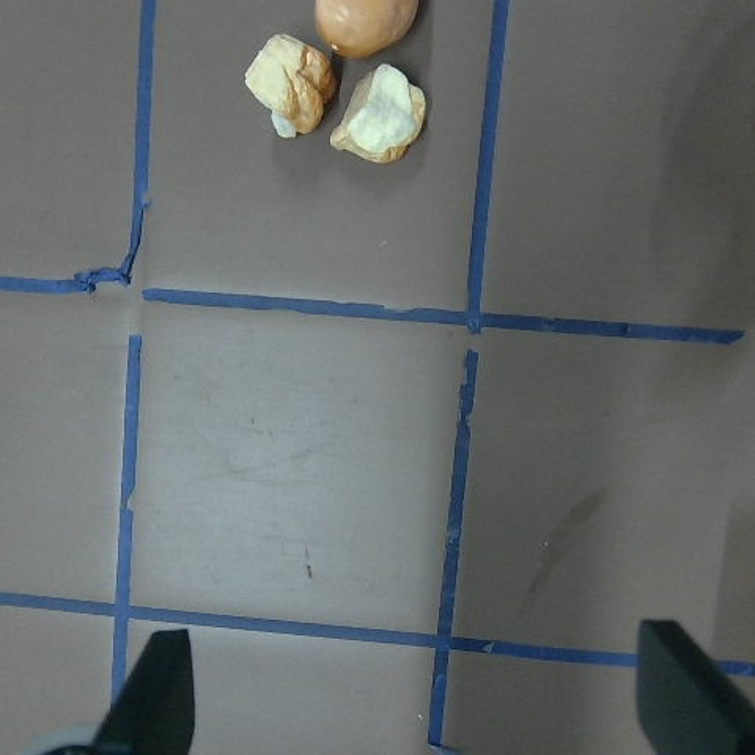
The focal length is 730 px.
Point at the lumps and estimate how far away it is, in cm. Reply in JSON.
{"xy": [294, 82], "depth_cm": 46.1}
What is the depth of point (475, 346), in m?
0.513
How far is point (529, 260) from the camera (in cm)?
50.5
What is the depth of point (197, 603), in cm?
54.4
